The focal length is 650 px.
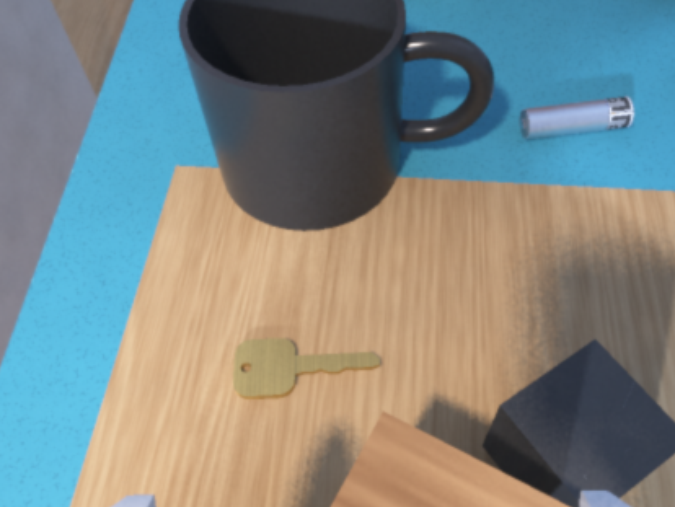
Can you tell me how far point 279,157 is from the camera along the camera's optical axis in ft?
0.797

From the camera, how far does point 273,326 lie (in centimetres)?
25.6

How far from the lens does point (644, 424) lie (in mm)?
187

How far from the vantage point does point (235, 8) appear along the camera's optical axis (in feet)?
0.885

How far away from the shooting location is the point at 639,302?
9.96 inches

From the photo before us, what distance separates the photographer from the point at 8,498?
0.738 ft

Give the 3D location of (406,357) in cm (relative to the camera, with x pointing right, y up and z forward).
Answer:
(2.6, -4.0, 24.5)

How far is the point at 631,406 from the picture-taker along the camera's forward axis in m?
0.190

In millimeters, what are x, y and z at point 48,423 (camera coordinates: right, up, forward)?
(-103, -61, 239)

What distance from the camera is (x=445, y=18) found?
1.169 ft

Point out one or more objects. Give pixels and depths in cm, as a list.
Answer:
- cube (582, 431): 18.7 cm
- key (286, 367): 24.2 cm
- battery (576, 118): 29.4 cm
- mug (322, 127): 23.1 cm
